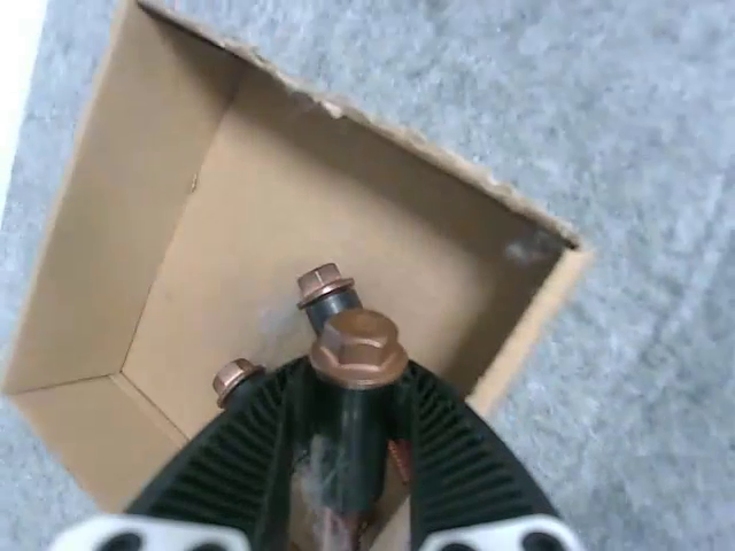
From the spot at pixel 35,282 to the open box located at 116,254 it is 0.03 metres.
The range from the camera to the open box located at 116,254 is 0.20 metres.
As the crow flies, the spot at pixel 393,220 to the spot at pixel 159,444 is 0.13 metres.
The photo places the spot at pixel 469,525 at a depth of 0.08 metres.
From the viewpoint of this photo, the spot at pixel 35,282 is 0.18 metres away.
Depth-wise, of the spot at pixel 199,364 and the spot at pixel 527,327, the nearer is the spot at pixel 527,327.
